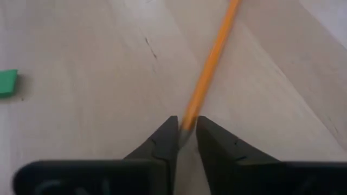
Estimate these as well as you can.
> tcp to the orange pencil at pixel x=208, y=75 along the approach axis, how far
around 27 millimeters
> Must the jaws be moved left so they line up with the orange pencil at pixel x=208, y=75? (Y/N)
N
